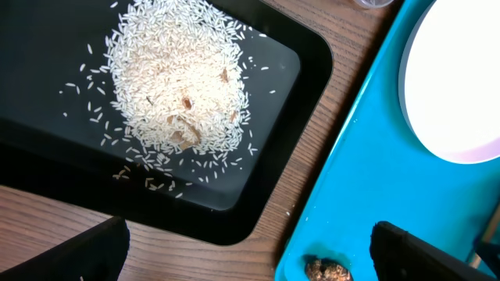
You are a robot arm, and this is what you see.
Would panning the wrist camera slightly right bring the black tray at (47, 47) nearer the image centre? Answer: No
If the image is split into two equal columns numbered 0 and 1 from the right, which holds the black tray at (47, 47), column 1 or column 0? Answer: Column 1
